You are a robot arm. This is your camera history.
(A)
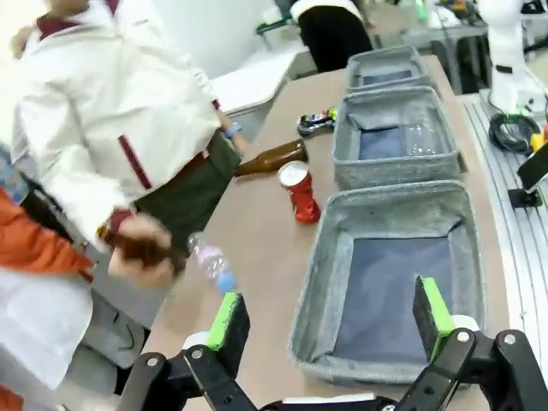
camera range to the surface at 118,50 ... 572 millimetres
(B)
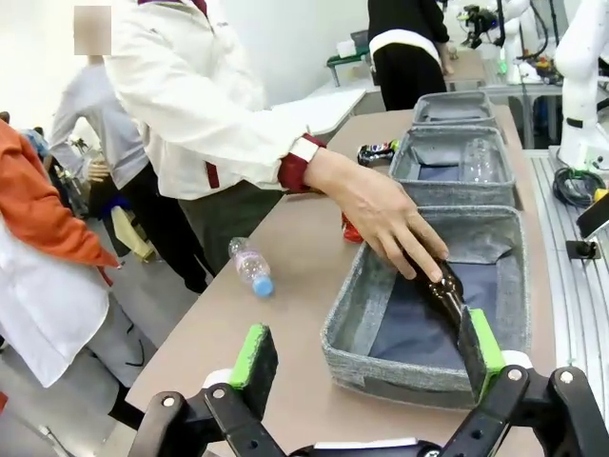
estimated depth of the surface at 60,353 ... 671 millimetres
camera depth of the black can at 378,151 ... 853 millimetres
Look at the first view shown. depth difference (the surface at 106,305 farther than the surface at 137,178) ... 241 millimetres
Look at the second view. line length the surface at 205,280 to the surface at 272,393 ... 1427 millimetres
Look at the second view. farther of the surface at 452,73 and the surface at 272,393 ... the surface at 452,73
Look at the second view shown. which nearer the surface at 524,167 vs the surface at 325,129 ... the surface at 524,167
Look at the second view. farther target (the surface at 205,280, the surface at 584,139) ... the surface at 205,280
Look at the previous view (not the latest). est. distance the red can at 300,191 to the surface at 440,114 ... 325 millimetres
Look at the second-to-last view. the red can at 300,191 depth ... 518 millimetres
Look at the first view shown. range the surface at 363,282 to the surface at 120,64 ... 657 millimetres
